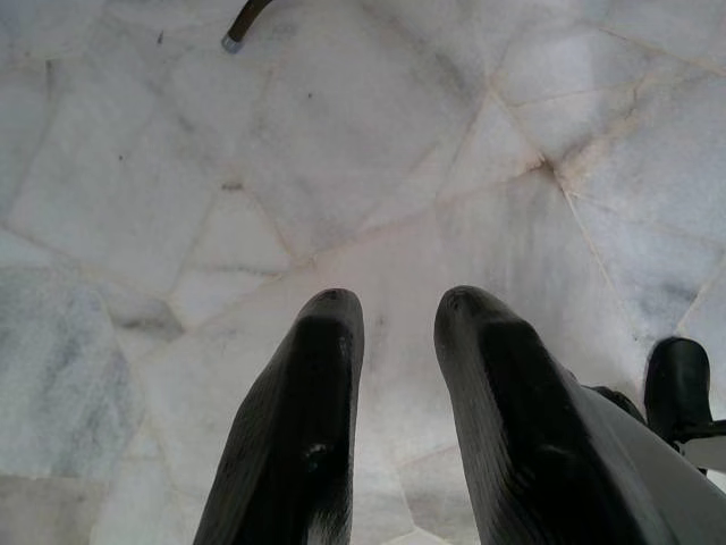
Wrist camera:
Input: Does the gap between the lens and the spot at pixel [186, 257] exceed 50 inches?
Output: no
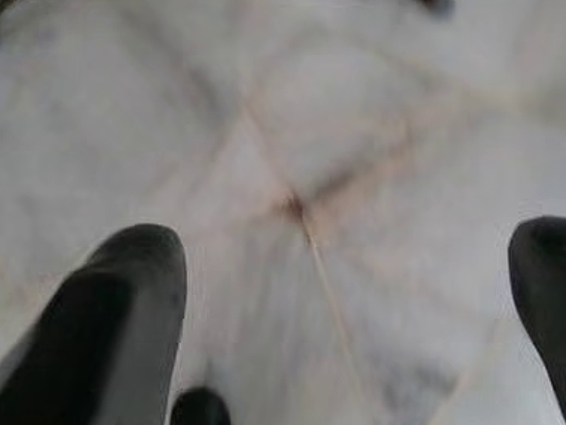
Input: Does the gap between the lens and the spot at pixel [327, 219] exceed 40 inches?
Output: no
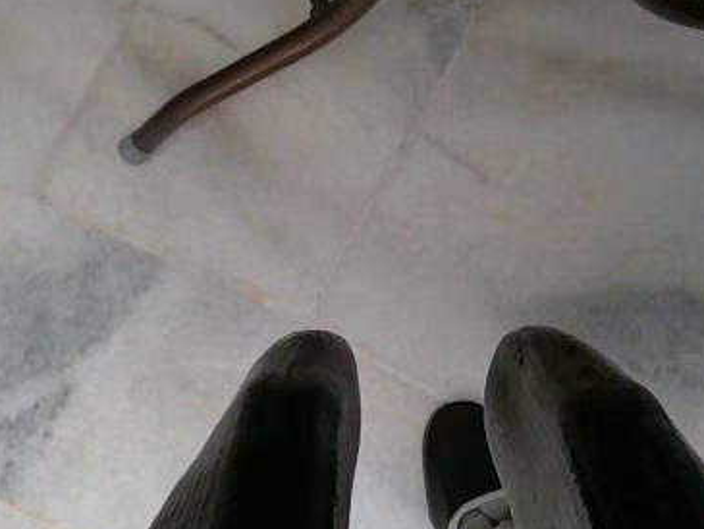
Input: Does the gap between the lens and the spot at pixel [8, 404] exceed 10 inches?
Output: yes
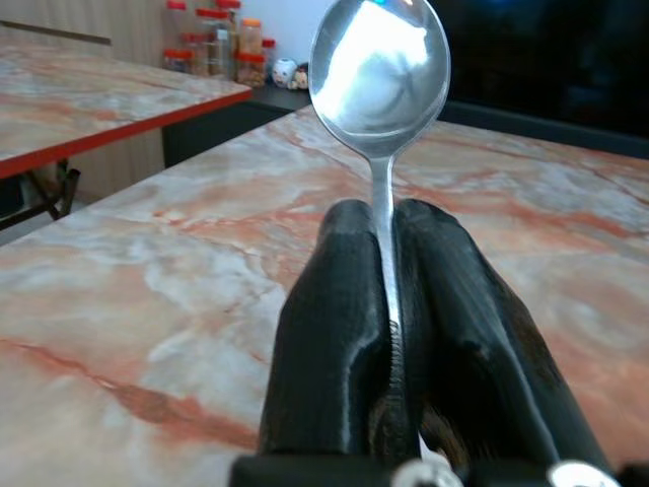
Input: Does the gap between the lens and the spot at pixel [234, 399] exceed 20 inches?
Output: no
